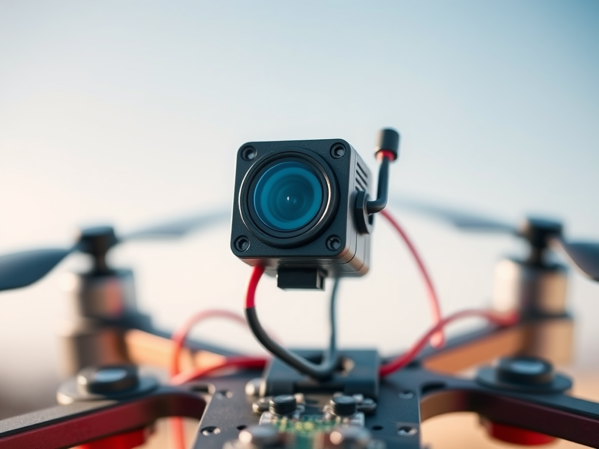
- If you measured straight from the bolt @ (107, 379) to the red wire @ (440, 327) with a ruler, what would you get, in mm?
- 65 mm
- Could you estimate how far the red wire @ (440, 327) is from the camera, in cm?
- 18.8 cm
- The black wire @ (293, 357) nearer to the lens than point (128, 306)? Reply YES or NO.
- YES
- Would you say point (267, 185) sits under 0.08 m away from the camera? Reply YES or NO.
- NO
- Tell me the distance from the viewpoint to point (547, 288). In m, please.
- 0.217 m
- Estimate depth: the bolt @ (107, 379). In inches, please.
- 7.0 in
